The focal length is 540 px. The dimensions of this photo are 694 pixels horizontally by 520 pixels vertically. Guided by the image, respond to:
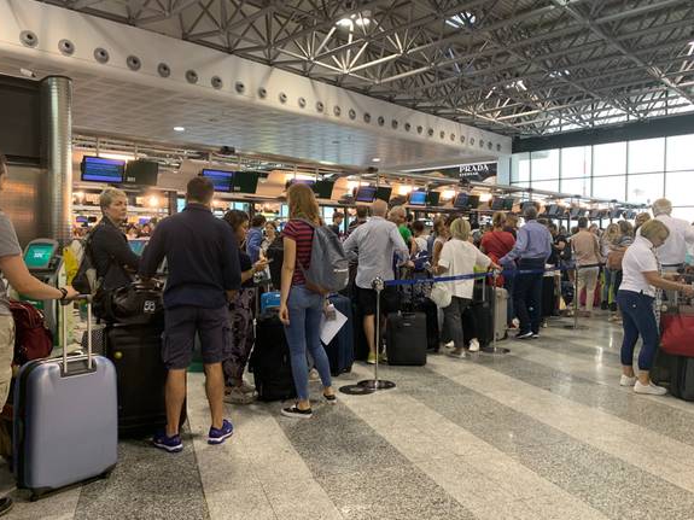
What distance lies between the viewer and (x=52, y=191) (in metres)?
5.11

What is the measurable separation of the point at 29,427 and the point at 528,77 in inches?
590

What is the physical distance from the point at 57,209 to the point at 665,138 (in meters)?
21.8

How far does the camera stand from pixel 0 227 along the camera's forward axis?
87.8 inches

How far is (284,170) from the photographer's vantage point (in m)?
10.8

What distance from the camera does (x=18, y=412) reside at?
2.54 meters

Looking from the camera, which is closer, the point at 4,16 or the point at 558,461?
the point at 558,461

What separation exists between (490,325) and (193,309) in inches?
162

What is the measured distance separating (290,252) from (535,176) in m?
22.8

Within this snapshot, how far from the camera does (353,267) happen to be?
18.4 feet

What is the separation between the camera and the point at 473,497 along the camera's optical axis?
2.65 m

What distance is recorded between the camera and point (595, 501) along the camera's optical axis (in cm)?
262

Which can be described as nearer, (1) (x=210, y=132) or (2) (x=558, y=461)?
(2) (x=558, y=461)

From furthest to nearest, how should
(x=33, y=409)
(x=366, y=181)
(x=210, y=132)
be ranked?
(x=210, y=132), (x=366, y=181), (x=33, y=409)

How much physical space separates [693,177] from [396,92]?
12147 mm

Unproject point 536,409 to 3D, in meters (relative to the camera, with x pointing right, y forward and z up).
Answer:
(1.40, 4.04, -1.10)

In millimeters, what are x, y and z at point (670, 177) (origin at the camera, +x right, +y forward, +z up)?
(12234, 20790, 3106)

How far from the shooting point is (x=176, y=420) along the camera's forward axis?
10.3ft

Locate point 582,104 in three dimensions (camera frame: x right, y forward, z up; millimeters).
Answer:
(7963, 18556, 5271)

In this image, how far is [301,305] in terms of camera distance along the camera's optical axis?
3586 millimetres

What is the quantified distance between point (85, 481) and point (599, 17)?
12345 millimetres

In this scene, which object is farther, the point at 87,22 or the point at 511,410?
the point at 87,22

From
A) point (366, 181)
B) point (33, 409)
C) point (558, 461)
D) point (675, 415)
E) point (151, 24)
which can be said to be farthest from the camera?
point (366, 181)
